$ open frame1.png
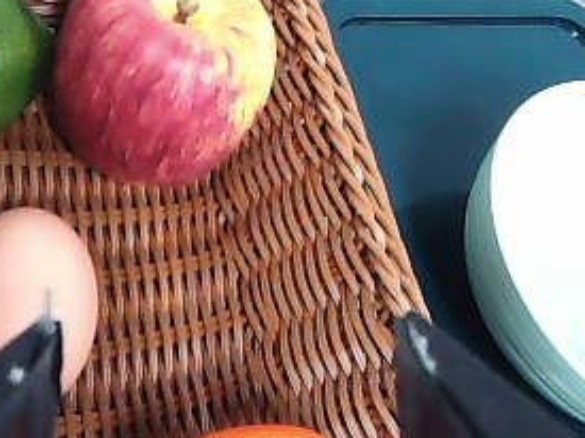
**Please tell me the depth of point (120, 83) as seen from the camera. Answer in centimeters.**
28.5

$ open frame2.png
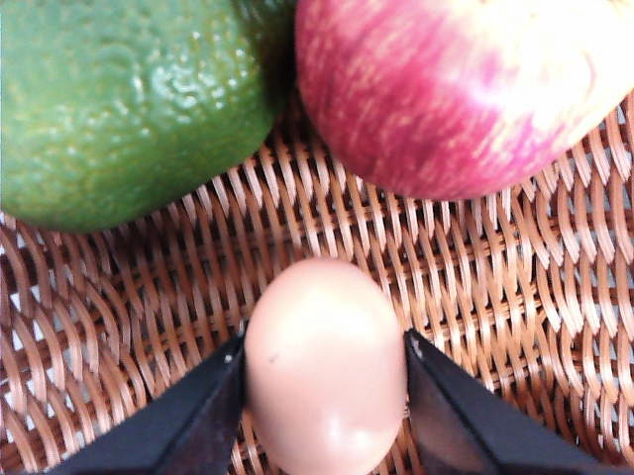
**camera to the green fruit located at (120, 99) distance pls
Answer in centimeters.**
8.6

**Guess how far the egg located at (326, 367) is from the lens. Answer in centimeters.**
9.8

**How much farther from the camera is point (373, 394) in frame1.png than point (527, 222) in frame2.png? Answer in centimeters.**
15.9

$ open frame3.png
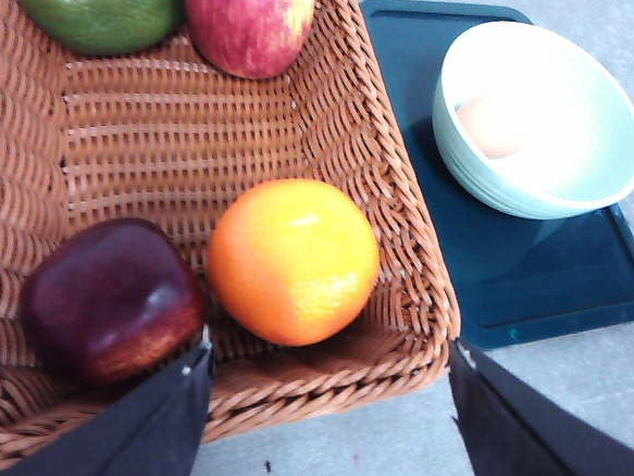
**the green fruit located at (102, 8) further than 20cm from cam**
yes

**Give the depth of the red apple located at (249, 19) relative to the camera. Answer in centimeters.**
25.9

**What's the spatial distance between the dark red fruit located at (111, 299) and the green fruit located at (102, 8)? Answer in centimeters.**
16.1

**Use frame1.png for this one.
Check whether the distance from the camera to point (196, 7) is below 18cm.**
no

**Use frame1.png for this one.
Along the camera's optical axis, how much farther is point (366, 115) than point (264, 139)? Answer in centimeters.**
6.7

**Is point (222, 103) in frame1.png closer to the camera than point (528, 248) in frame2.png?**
no

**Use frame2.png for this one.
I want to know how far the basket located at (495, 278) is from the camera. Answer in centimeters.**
14.5

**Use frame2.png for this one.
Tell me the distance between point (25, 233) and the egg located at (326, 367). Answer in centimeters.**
8.6

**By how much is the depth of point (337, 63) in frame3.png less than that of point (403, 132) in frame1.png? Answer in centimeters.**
12.4

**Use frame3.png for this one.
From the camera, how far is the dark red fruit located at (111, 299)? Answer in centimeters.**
18.2

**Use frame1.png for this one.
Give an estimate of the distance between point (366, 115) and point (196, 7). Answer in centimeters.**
12.9

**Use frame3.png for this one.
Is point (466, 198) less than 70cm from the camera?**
yes

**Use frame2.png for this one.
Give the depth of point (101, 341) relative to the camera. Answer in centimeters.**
13.2

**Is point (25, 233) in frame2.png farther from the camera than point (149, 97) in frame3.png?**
no

